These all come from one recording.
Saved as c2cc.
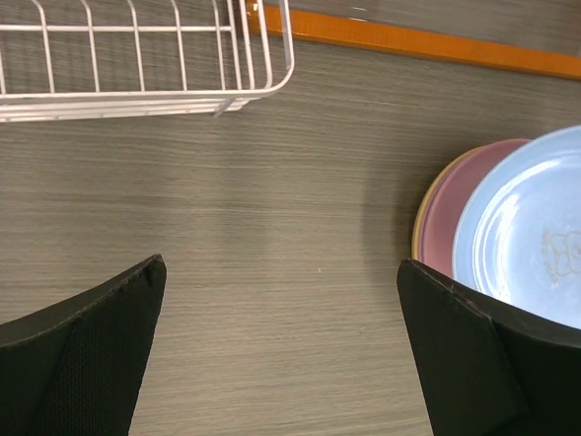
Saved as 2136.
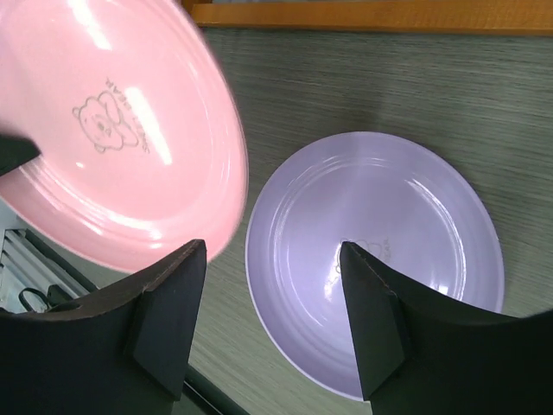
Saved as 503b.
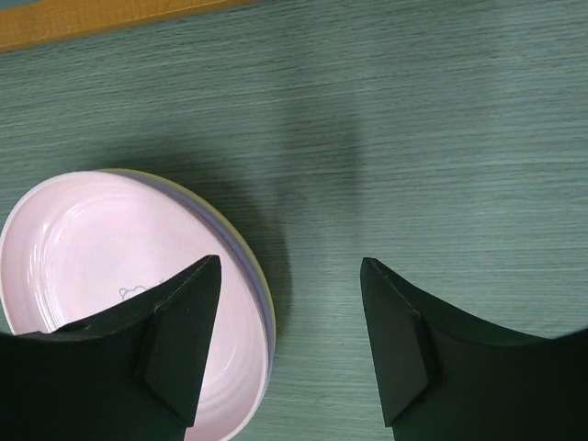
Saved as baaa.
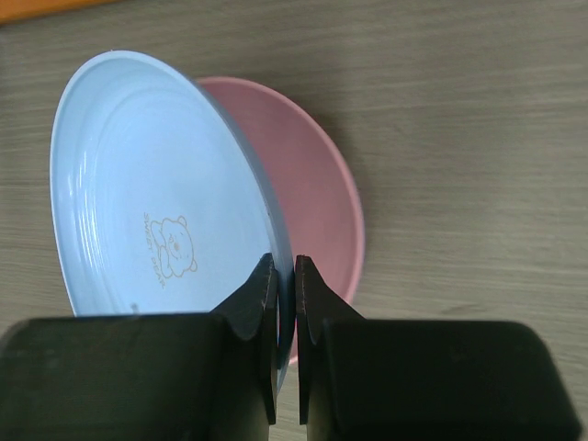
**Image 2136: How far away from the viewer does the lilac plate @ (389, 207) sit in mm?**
It's about 254 mm away.

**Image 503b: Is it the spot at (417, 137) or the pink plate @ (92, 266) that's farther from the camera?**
The farther one is the pink plate @ (92, 266).

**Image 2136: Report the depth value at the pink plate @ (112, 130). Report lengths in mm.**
About 201 mm.

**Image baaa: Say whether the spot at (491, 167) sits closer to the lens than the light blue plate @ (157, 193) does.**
No.

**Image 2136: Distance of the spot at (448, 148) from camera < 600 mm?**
Yes.

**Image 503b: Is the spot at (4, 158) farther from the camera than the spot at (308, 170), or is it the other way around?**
The spot at (4, 158), by depth.

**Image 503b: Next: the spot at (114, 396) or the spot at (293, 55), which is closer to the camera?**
The spot at (114, 396) is closest.

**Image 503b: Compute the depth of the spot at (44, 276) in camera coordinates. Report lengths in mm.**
Somewhere near 253 mm.

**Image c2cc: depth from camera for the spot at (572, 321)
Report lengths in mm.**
Maybe 300 mm.

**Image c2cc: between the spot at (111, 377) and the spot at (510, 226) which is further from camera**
That would be the spot at (510, 226).

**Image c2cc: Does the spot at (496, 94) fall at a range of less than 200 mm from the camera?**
No.

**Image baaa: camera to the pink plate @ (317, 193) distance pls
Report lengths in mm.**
About 256 mm.

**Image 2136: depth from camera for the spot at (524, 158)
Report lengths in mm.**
221 mm, roughly.

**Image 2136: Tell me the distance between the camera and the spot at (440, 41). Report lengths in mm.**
It's roughly 249 mm from the lens.

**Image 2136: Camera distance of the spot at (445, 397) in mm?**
Looks like 62 mm.

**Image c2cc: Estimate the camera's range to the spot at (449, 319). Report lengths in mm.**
105 mm.

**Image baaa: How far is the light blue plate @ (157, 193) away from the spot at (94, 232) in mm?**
Somewhere around 69 mm.

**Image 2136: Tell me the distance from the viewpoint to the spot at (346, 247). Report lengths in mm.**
142 mm.

